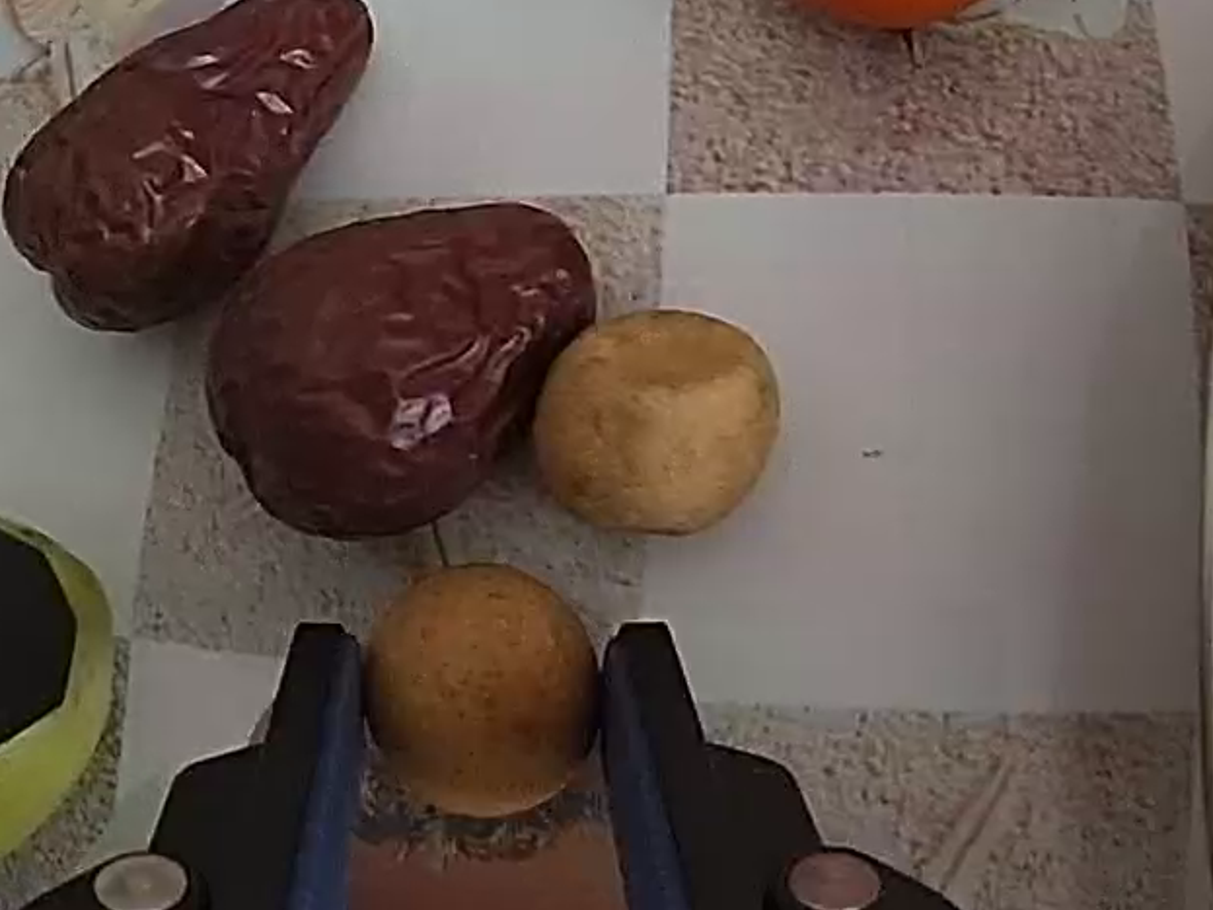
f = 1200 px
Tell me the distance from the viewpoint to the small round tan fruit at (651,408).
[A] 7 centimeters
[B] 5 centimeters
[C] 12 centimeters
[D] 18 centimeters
C
